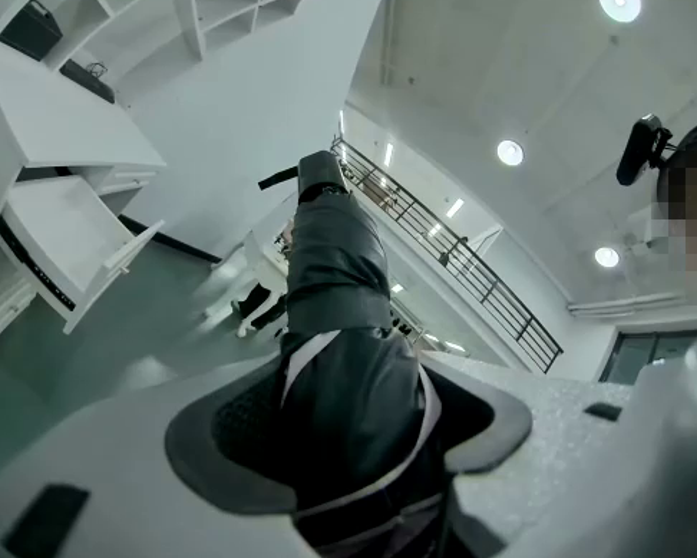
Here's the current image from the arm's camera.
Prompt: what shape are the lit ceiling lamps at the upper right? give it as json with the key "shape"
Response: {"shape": "round"}

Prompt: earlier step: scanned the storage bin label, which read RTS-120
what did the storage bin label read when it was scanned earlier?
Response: RTS-120

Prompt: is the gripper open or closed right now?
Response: closed around something black

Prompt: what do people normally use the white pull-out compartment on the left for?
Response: storing things

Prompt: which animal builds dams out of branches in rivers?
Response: a beaver

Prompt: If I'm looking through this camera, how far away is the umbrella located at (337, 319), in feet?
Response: 0.3

